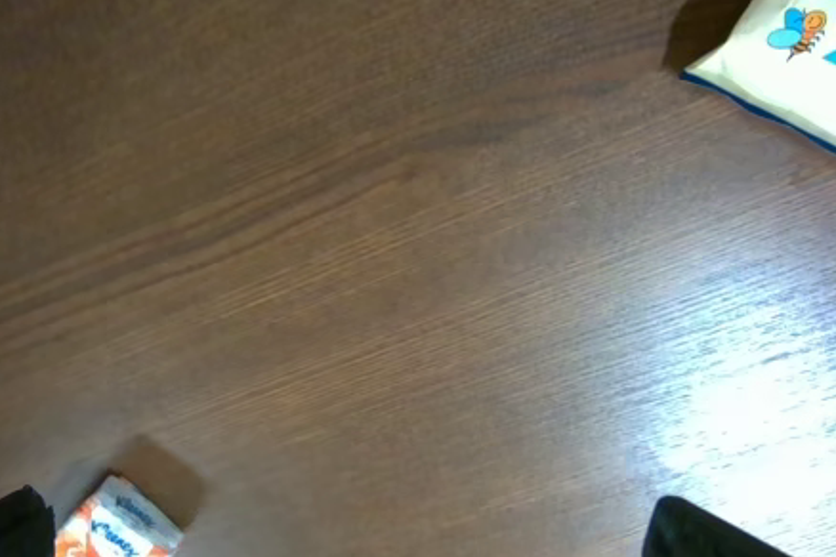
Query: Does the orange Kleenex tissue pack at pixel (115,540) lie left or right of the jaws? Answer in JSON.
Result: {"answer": "left"}
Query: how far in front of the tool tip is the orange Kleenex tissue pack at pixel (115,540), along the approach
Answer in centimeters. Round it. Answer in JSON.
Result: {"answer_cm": 18}
